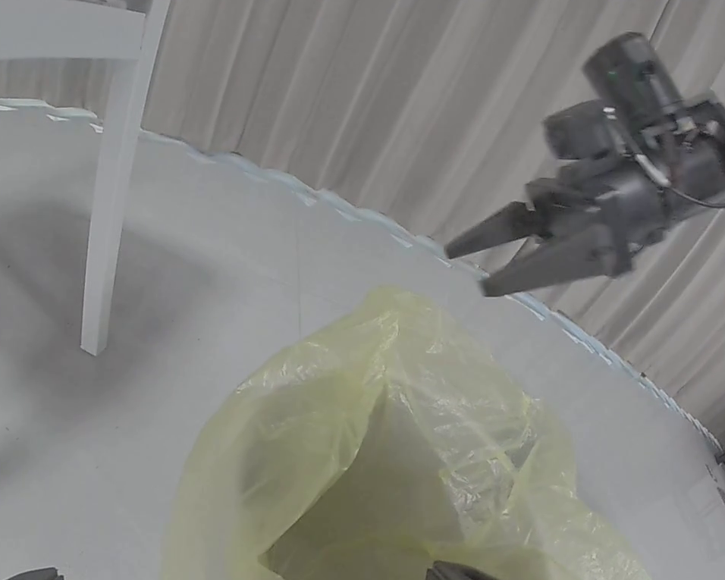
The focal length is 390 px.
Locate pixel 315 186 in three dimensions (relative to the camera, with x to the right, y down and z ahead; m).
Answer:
(-0.153, -0.362, 1.398)

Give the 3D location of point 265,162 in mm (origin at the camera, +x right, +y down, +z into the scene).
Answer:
(-312, -449, 1345)

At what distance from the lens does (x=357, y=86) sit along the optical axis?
125.3 centimetres

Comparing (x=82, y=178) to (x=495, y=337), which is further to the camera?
(x=495, y=337)

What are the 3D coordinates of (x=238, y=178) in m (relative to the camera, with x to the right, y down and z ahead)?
(-0.377, -0.369, 1.230)

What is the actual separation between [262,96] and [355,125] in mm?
317

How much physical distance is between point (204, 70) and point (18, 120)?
2.099 ft

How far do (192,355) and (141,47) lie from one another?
392mm

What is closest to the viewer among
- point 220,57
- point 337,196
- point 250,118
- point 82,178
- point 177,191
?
point 82,178

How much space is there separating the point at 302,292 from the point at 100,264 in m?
0.483

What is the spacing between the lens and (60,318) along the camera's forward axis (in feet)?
1.421

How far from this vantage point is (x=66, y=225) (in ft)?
1.988

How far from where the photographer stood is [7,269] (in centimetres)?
44.6

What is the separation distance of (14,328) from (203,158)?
101.2 centimetres

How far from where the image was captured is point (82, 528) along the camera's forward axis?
25.3cm

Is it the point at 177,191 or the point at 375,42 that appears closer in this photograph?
the point at 177,191

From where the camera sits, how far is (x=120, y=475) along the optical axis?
0.319 meters

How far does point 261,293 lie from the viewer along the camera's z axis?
0.736 meters

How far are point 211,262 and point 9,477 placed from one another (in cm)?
54.7

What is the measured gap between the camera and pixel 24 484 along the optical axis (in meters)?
0.248

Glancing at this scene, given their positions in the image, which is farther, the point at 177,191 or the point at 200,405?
the point at 177,191

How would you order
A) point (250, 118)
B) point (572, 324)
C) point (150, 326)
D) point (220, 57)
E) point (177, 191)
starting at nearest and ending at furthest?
point (150, 326)
point (177, 191)
point (220, 57)
point (250, 118)
point (572, 324)

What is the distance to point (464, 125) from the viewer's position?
1386 millimetres
